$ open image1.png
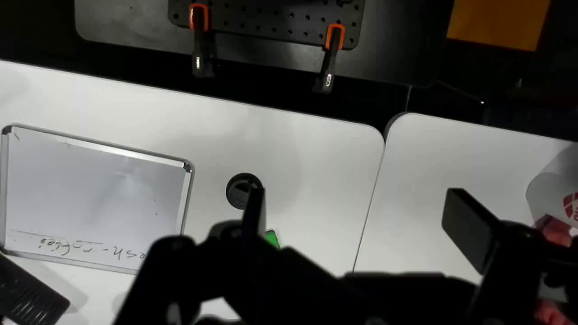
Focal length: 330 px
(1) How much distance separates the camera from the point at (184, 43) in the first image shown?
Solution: around 608 mm
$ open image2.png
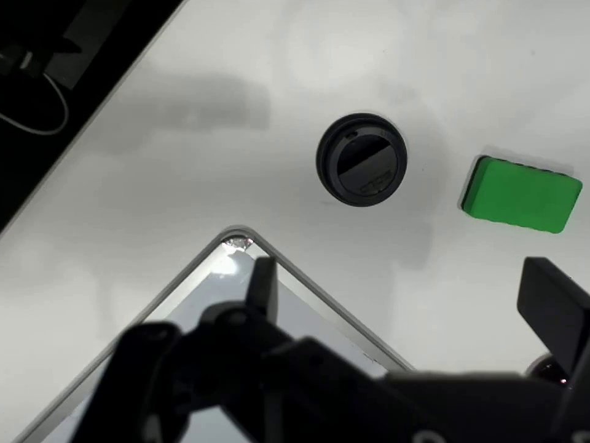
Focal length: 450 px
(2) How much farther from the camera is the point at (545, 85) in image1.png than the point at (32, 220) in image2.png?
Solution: 1247 mm
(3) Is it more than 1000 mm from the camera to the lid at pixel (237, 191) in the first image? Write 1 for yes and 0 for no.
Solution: 0
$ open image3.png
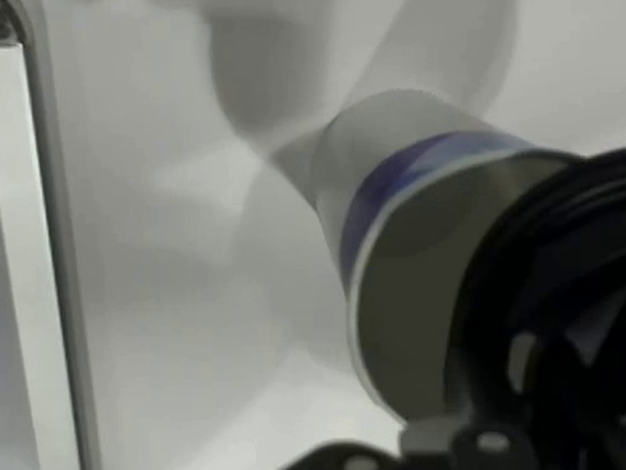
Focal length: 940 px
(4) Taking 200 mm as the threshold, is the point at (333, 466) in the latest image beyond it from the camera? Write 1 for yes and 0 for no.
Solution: 0
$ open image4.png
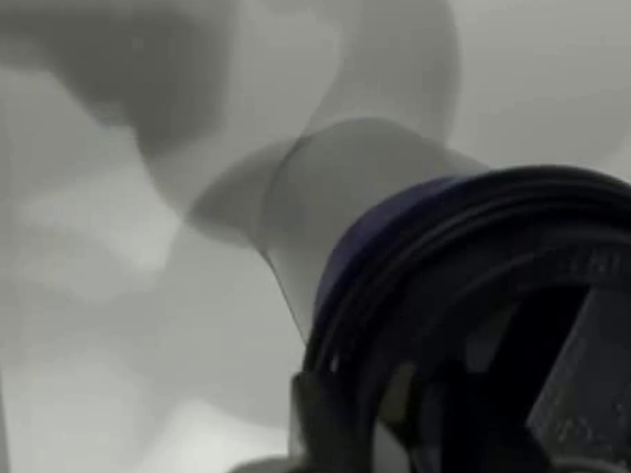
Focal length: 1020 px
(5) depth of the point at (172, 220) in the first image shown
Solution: around 713 mm
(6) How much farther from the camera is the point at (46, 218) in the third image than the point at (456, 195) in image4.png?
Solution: 75 mm
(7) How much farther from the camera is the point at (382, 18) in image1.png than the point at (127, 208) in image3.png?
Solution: 368 mm
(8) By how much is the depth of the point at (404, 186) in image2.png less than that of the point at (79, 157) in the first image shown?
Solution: 254 mm
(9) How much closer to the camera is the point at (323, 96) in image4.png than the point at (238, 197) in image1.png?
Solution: 440 mm
